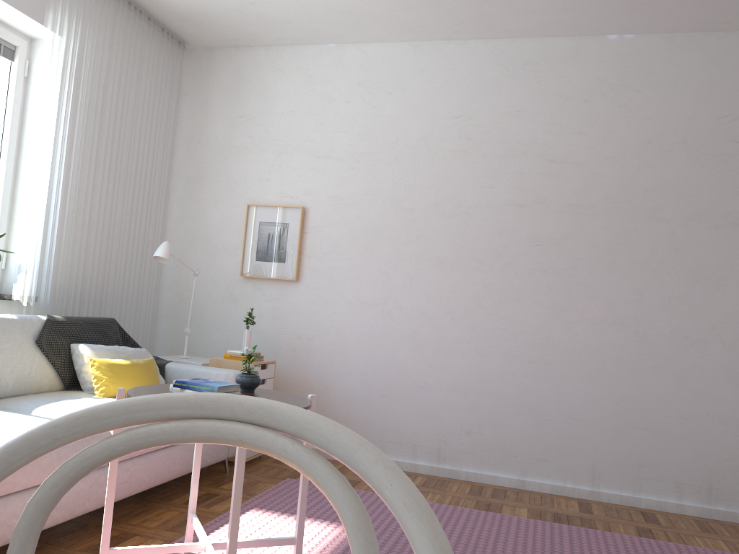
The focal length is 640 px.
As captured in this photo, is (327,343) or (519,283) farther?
(327,343)

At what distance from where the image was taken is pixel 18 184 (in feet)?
12.3

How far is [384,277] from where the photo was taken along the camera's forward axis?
14.3 feet

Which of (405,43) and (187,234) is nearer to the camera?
(405,43)

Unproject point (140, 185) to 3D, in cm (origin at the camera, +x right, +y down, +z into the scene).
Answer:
(-156, -70, 437)

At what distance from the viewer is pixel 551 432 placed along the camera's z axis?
3998 millimetres

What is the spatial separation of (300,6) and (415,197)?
1416 millimetres

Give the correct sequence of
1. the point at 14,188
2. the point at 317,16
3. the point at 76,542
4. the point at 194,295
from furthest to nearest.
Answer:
the point at 194,295 → the point at 317,16 → the point at 14,188 → the point at 76,542

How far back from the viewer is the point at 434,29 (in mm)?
4200

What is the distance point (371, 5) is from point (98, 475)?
10.0 feet

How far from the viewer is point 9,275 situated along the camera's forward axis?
3708mm

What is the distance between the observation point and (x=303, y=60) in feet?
15.2

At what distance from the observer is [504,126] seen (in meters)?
4.20

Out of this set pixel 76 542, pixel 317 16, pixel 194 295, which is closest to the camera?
pixel 76 542

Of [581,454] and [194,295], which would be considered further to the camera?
[194,295]

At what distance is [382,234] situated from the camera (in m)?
4.38

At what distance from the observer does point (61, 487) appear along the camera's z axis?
0.46 metres

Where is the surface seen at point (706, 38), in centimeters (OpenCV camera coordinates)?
(206, -153, 391)

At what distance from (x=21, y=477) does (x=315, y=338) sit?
2433 millimetres

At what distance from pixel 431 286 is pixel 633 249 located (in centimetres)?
128

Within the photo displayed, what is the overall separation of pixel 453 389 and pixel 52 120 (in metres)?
2.89

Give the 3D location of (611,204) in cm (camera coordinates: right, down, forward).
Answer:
(151, -52, 399)

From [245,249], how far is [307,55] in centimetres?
147
